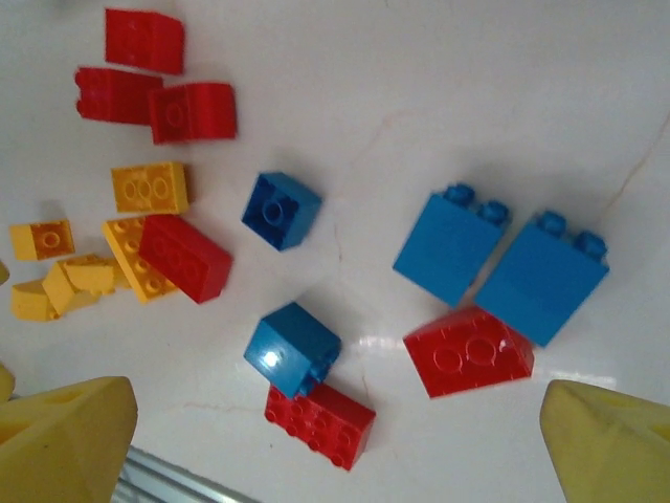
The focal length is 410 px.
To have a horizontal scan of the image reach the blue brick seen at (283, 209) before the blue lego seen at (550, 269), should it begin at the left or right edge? Left
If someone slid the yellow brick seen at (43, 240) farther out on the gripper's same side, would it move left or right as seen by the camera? Left
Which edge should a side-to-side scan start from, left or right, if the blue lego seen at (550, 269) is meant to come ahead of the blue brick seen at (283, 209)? Right
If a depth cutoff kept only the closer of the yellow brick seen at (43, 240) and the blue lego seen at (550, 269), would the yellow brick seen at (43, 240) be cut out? Yes
